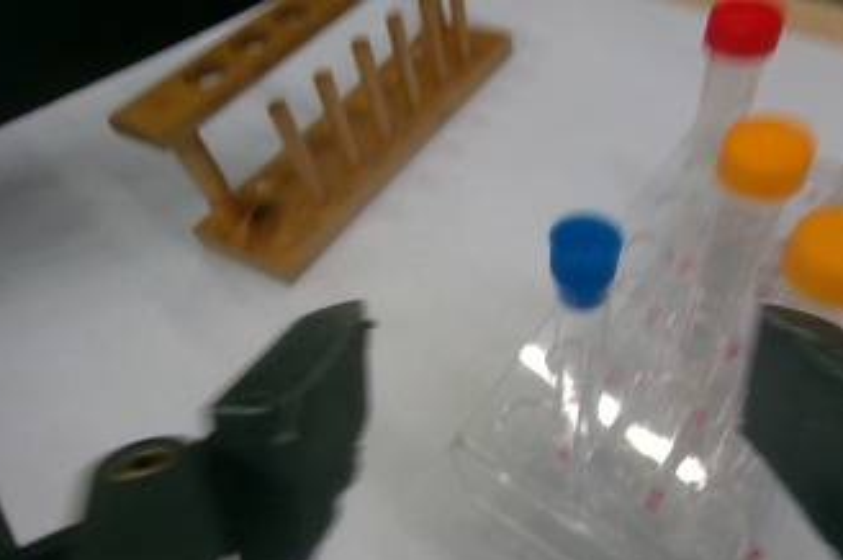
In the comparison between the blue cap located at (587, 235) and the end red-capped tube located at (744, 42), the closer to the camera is the blue cap.
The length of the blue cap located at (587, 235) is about 0.8 inches.
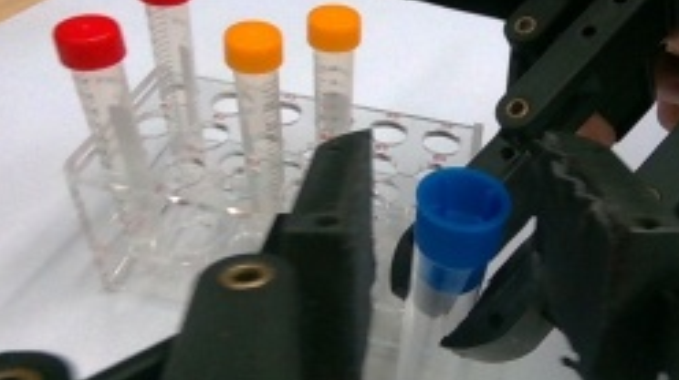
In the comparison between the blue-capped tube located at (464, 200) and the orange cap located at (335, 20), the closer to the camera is the blue-capped tube.
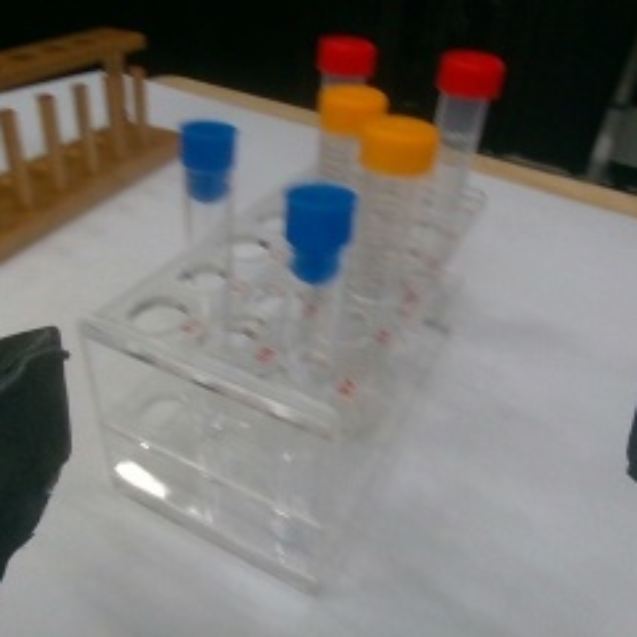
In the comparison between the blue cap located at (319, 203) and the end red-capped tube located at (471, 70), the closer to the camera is the blue cap.
